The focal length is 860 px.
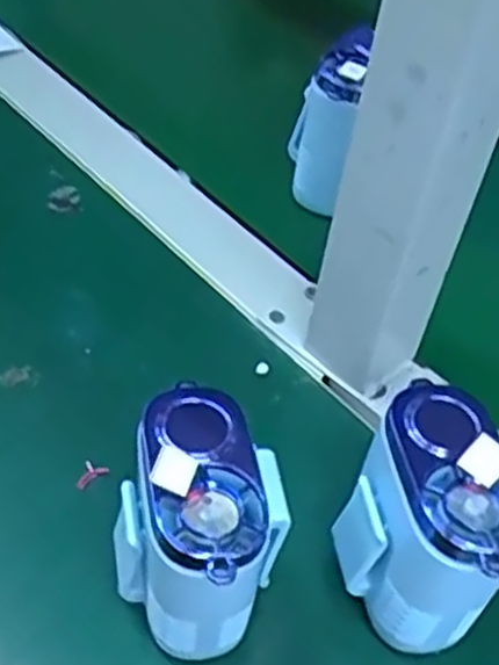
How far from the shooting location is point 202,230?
46.6cm

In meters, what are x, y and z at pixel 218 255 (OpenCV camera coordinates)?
(-0.017, -0.040, 0.456)

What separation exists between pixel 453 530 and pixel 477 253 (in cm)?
28.5

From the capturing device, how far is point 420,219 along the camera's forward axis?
0.330 m

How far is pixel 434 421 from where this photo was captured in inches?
11.67

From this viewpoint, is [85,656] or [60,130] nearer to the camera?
[85,656]

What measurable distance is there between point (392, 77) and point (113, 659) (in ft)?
0.751

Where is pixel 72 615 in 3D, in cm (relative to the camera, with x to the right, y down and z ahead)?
(-6.7, 10.8, 31.7)

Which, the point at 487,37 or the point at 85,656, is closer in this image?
the point at 487,37

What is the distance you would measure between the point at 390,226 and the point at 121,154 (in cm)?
22.6

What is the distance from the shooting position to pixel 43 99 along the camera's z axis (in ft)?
1.754

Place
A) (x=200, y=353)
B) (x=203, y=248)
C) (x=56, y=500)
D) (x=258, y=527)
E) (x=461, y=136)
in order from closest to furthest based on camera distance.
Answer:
(x=258, y=527), (x=461, y=136), (x=56, y=500), (x=200, y=353), (x=203, y=248)

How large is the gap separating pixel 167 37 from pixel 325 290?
1.196m

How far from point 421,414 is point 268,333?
0.441 feet

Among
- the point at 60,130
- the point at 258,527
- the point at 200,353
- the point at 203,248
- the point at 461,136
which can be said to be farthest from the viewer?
the point at 60,130

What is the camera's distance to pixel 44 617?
315mm

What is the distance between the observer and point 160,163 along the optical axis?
50.7 centimetres

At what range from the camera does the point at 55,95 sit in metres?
0.538

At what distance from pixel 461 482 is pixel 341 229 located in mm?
120

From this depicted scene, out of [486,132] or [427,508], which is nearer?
[427,508]

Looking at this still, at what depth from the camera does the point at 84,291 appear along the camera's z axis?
42.2cm

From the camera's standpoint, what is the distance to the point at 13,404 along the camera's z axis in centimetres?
38.2

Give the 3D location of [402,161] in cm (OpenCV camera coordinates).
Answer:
(5.3, -5.9, 30.9)
